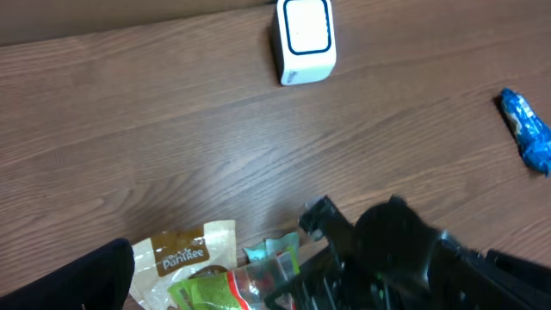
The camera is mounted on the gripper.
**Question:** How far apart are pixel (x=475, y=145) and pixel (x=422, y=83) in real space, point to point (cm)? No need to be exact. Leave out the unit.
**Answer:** 16

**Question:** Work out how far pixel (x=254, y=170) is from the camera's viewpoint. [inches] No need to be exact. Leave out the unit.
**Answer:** 18

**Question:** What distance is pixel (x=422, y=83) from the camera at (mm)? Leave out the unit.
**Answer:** 551

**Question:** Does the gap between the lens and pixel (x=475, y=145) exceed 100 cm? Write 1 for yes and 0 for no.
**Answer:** 0

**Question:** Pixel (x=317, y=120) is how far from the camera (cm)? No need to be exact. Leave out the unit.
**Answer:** 49

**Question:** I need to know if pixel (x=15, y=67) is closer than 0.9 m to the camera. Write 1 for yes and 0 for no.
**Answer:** 1

